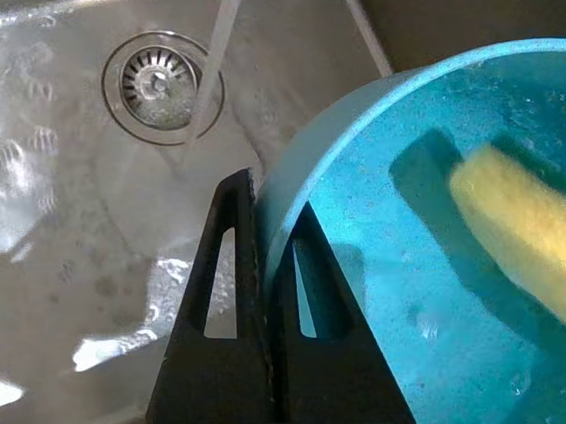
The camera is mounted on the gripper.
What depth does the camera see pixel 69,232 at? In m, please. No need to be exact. approximately 0.41 meters
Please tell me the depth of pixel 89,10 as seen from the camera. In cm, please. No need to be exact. approximately 45 centimeters
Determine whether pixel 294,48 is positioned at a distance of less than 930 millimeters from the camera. yes
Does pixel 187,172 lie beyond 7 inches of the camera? yes
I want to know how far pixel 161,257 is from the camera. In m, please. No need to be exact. approximately 0.43 meters
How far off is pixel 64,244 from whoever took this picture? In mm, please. approximately 404 millimeters
